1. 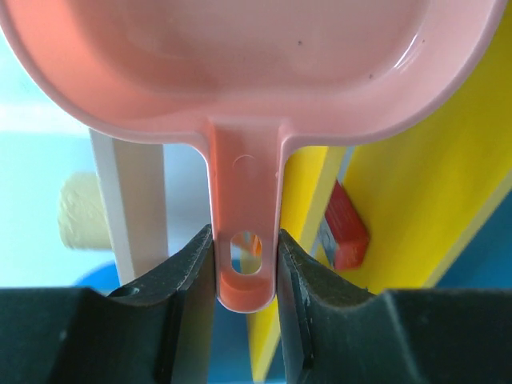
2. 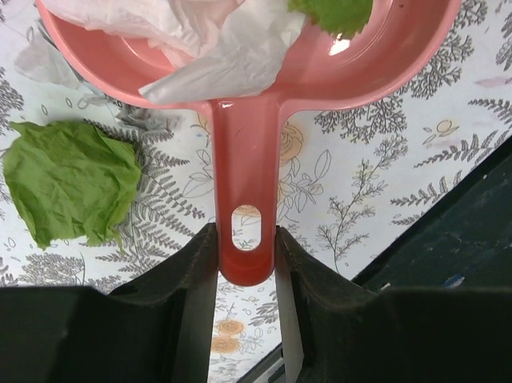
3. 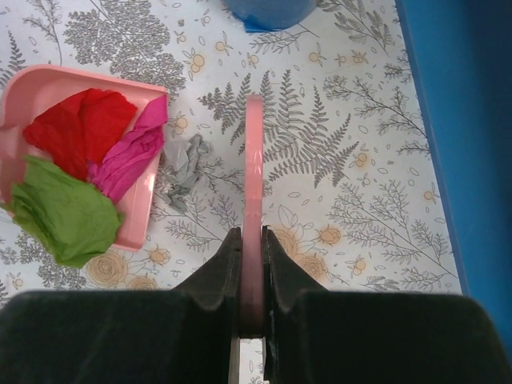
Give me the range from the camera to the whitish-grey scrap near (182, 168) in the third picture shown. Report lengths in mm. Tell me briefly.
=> Close to 305 mm.
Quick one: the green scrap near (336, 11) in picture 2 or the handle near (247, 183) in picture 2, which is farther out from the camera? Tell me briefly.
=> Farther: the handle
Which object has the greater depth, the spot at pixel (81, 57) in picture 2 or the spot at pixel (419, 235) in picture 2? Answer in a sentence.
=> I think the spot at pixel (419, 235) in picture 2.
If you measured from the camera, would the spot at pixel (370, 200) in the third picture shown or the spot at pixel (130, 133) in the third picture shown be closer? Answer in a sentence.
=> I'd say the spot at pixel (130, 133) in the third picture shown.
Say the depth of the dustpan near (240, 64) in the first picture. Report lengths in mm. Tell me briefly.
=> 126 mm.
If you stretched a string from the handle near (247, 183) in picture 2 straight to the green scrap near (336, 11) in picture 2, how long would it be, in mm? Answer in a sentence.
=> It comes to 68 mm.
